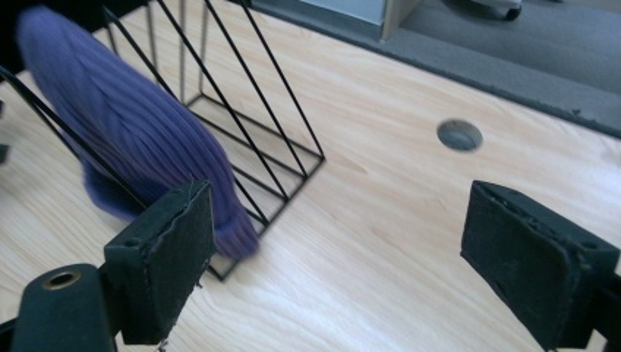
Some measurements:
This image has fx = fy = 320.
Prompt: Of pixel (334, 107) and pixel (308, 195), which sits deeper in the scene?
Response: Pixel (334, 107).

Prompt: How far from pixel (557, 156) is pixel (308, 195)?
Response: 10.5 in.

Prompt: Depth to pixel (447, 261), please.
Response: 10.8 in.

Prompt: depth from camera for pixel (516, 282)
Response: 2.9 in.

Prompt: Which of pixel (557, 156) or pixel (516, 69) is the shorter distance from the camera?
Response: Pixel (557, 156).

Prompt: What's the as-the-crow-flies distance from pixel (478, 21) to pixel (334, 107)?
Response: 60.8 in.

